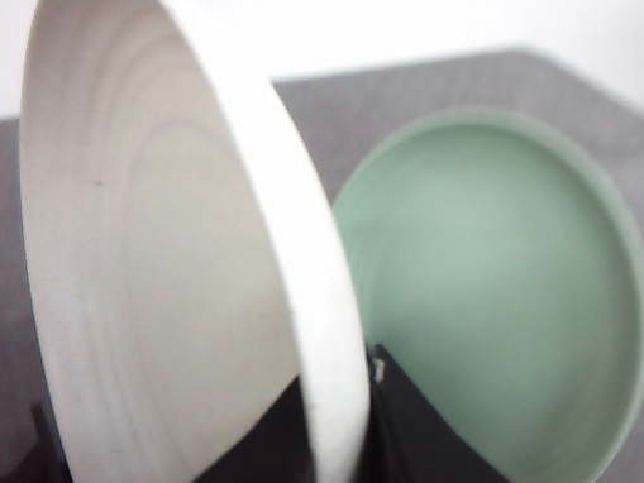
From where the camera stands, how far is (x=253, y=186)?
8.0 cm

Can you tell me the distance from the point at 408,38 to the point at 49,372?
64.4cm

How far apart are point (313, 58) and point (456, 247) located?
44.1 cm

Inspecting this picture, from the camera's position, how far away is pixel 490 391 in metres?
0.295

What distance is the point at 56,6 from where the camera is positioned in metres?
0.175

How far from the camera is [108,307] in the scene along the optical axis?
0.229 metres

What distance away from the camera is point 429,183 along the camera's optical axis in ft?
1.101

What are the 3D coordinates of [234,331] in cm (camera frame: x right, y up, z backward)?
(-2.6, -2.7, -17.3)

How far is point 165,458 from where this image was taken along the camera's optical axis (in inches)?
8.42

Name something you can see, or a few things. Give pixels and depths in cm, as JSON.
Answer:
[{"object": "white plate", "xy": [158, 282], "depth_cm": 20.2}, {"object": "green plate", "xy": [499, 293], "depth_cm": 30.0}]

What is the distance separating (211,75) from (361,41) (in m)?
0.669

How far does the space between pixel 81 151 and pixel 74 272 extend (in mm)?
51

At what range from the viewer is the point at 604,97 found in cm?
80.9

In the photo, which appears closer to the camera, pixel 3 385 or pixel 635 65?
pixel 3 385

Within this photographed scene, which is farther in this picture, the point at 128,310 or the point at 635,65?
the point at 635,65

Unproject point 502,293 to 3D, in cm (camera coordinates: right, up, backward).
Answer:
(9.5, -2.8, -29.8)

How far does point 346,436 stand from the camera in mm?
89

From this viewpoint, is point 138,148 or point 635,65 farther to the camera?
point 635,65
